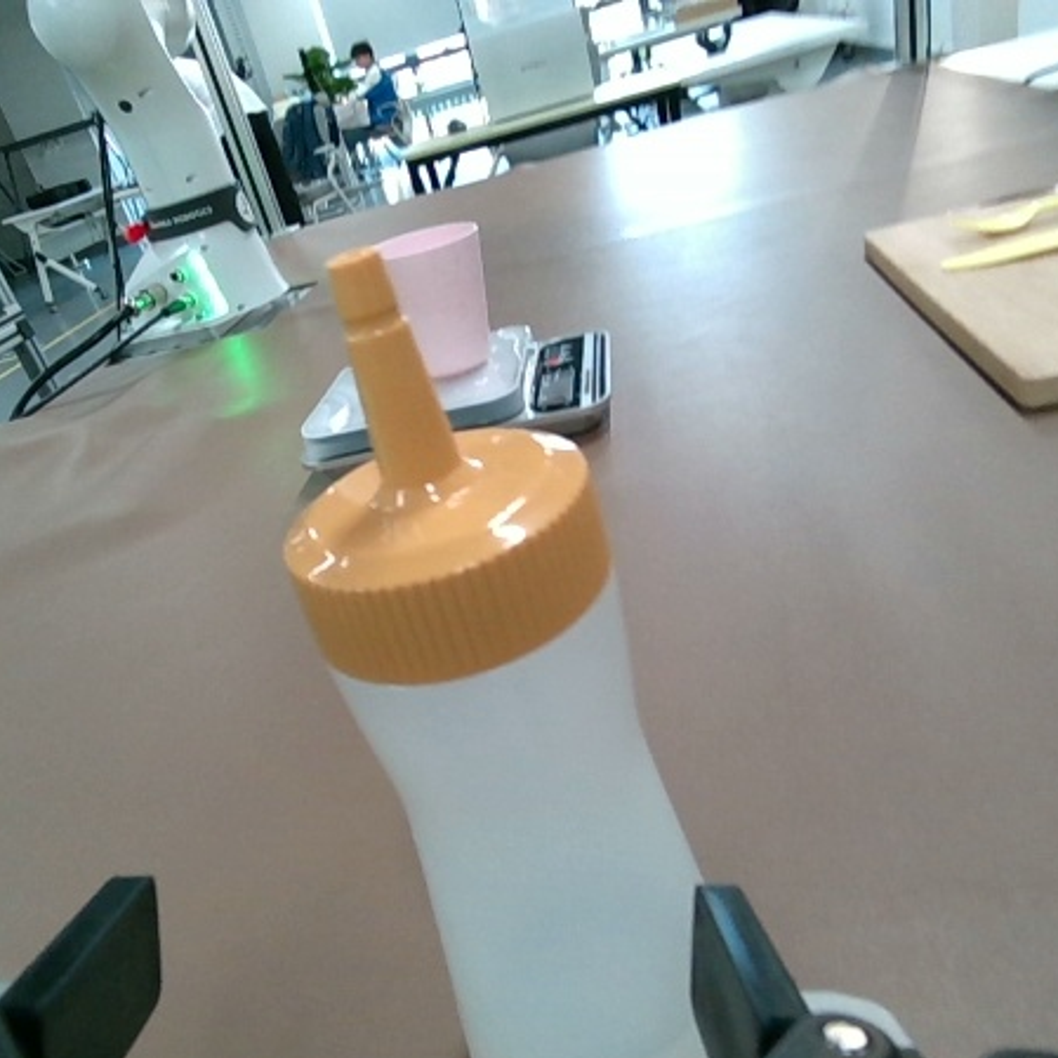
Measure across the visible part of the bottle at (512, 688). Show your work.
True size ~ 4.6 cm
Endpoints: (361, 730), (625, 658)
Size in the image = sqrt((625 - 361)**2 + (730 - 658)**2) = 274 px
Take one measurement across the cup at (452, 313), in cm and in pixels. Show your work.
True size ~ 9.6 cm
Endpoints: (425, 229), (471, 368)
Size in the image = sqrt((471 - 425)**2 + (368 - 229)**2) = 146 px
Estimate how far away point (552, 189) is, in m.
1.376
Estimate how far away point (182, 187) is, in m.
1.090
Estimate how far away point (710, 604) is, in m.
0.377
